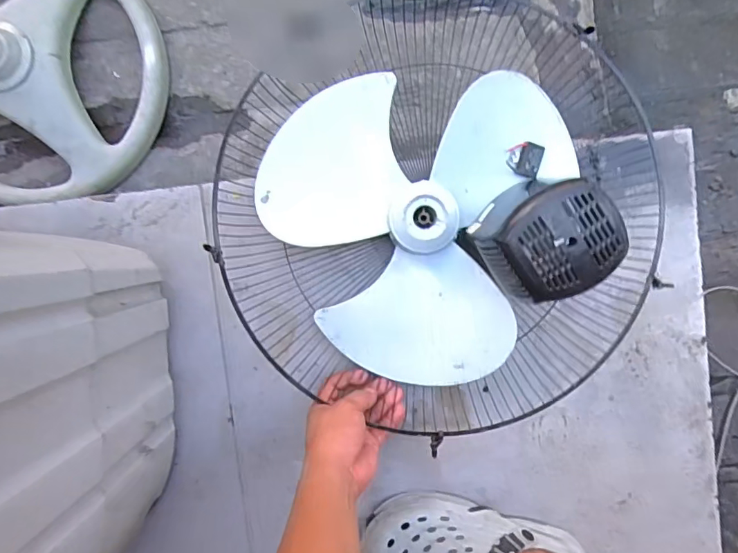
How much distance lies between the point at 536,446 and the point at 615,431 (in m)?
0.105

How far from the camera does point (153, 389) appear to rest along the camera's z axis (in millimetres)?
529

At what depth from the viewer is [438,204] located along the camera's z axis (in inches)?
21.41

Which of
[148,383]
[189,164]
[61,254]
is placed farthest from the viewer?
[189,164]

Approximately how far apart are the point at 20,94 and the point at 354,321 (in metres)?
0.594

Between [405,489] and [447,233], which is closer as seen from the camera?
[447,233]

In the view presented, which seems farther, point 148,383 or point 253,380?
point 253,380

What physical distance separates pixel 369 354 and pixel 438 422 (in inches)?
4.36

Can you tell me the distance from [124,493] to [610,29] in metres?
1.149

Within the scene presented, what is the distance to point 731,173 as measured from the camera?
37.01 inches

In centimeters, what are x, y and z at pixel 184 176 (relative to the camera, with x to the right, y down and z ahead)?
(-29.7, -16.0, 78.7)

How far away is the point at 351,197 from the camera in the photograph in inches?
22.85

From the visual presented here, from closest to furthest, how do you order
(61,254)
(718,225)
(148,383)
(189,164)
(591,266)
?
(61,254) → (591,266) → (148,383) → (189,164) → (718,225)

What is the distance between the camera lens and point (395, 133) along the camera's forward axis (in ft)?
2.503

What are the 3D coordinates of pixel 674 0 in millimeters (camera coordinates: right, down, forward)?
(634, -573, 1007)

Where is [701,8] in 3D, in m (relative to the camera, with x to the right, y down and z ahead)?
(0.686, -0.553, 1.002)

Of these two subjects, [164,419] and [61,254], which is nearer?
[61,254]

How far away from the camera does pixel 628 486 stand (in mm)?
627

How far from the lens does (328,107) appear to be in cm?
57.0

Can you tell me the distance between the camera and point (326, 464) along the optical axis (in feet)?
1.483

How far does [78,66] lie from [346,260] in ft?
1.796

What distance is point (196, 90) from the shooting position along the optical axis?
30.88 inches

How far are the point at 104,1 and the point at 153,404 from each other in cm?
65.5
